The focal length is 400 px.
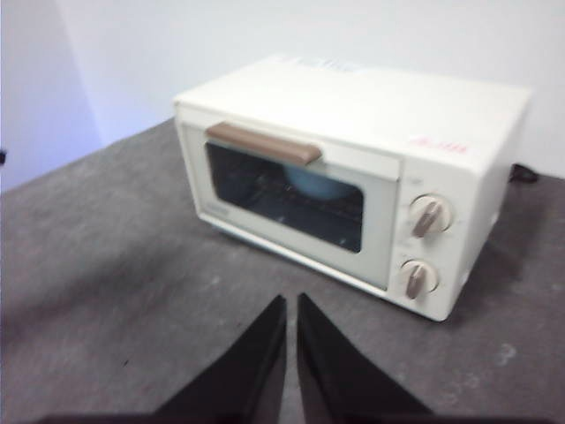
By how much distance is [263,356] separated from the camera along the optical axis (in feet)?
0.276

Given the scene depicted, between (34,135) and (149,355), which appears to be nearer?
(149,355)

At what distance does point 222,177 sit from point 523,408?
0.403 metres

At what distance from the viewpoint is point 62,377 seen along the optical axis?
40.9cm

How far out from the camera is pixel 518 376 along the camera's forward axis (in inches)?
15.11

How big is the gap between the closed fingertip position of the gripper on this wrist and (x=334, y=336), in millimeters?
32

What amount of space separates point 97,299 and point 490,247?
51.2 cm

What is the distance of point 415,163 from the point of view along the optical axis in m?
0.336

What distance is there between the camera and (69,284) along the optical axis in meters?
0.521

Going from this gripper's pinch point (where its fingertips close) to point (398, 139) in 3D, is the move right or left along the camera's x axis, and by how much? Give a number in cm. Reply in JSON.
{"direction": "right", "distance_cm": 9.7}

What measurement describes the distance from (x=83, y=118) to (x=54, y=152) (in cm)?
13.5

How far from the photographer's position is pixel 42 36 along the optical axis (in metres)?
1.080

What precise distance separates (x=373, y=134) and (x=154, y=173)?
1.681 feet

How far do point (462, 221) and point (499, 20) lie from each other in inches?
16.44

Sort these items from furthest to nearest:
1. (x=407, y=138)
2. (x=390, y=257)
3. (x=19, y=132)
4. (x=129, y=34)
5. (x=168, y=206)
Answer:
(x=19, y=132) → (x=129, y=34) → (x=168, y=206) → (x=390, y=257) → (x=407, y=138)

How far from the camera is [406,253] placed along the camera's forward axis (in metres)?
0.388

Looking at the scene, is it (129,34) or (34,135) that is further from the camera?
(34,135)

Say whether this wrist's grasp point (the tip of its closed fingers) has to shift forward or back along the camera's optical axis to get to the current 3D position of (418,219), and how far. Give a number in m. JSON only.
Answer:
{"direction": "forward", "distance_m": 0.233}

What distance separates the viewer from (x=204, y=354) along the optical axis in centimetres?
42.2

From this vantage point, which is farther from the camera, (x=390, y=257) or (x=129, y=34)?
(x=129, y=34)

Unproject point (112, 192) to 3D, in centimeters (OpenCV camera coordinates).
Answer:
(-31.4, -3.3, 71.0)

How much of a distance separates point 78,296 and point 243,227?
22.3 cm

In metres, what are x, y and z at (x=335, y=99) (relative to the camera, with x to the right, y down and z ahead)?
(0.053, -0.127, 0.453)

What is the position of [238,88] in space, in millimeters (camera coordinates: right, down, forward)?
(-64, -154, 502)

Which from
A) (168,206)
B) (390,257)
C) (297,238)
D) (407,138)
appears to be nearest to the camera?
(407,138)

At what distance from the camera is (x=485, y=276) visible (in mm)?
494

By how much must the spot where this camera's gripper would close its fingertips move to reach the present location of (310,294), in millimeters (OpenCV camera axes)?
(24, 72, 361)
